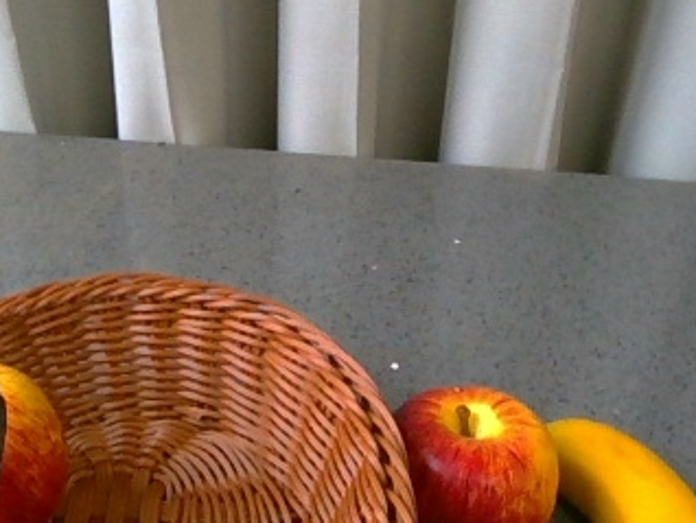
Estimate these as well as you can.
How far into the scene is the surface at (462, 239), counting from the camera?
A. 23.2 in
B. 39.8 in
A.
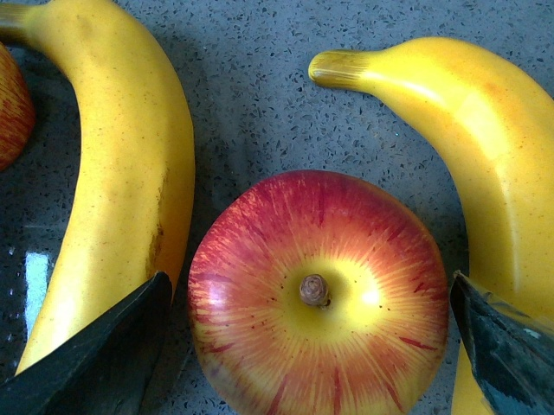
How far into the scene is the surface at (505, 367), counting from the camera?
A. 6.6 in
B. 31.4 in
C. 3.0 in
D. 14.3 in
C.
